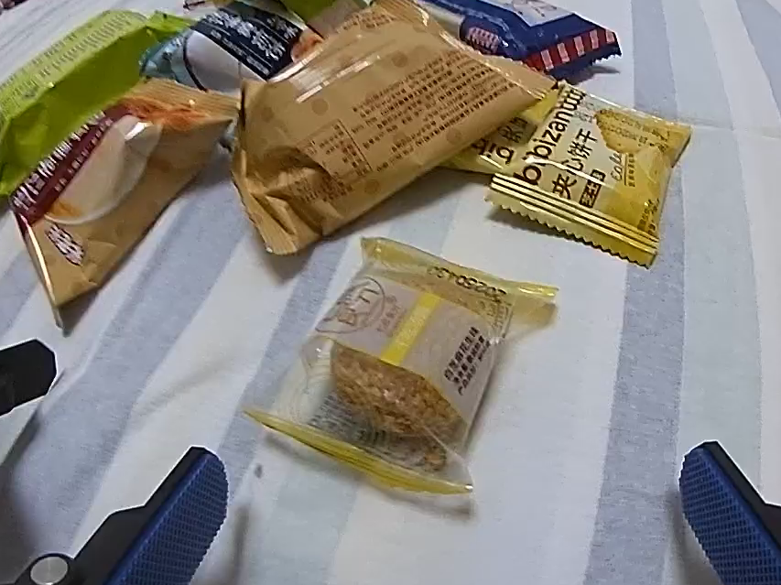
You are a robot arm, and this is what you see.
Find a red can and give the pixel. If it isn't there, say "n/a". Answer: n/a
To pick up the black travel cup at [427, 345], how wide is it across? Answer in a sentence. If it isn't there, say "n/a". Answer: n/a
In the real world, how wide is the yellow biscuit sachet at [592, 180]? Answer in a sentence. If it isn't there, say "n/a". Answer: It's about 47 mm across.
